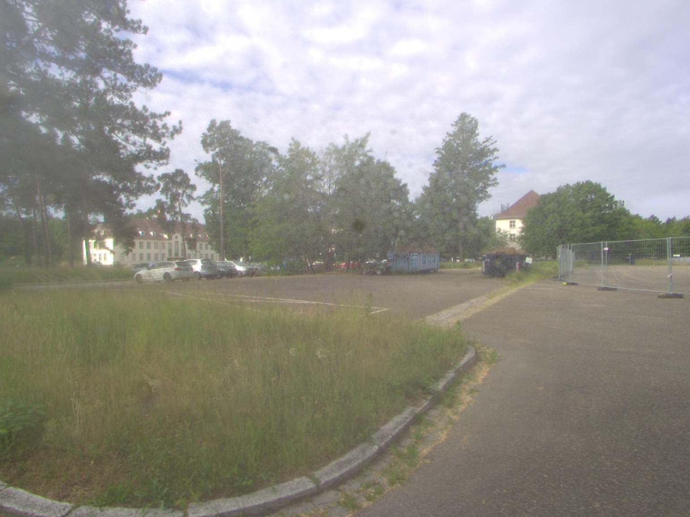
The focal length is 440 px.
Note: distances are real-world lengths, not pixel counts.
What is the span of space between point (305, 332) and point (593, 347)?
4987 mm

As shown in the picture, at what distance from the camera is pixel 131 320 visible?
22.2 ft

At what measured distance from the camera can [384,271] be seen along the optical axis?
32.0 m

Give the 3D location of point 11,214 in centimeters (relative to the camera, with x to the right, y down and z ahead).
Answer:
(-5917, -745, 7470)

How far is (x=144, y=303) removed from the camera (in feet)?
20.1

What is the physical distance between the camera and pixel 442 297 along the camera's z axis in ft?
53.6

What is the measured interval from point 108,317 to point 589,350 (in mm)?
7541

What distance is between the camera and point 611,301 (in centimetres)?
1481

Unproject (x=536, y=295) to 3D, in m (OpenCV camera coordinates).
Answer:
(7.46, 1.37, 17.48)

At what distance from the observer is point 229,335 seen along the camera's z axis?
5.90m

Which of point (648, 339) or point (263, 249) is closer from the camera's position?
point (648, 339)

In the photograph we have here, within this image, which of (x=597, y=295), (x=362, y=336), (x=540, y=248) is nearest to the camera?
(x=362, y=336)

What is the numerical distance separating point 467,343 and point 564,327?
353cm

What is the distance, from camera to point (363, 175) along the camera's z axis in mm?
32470

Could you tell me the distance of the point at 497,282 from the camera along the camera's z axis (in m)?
26.1

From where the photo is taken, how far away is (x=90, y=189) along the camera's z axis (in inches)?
816

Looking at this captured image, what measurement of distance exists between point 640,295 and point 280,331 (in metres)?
16.7

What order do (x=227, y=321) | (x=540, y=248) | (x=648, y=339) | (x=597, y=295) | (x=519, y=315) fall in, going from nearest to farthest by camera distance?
(x=227, y=321)
(x=648, y=339)
(x=519, y=315)
(x=597, y=295)
(x=540, y=248)

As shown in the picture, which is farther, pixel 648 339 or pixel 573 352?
pixel 648 339

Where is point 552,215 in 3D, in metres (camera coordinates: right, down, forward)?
(32.46, -6.49, 70.38)

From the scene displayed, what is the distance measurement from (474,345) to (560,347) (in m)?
1.38

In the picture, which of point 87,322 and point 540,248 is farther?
point 540,248

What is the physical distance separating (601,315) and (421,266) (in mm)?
22399
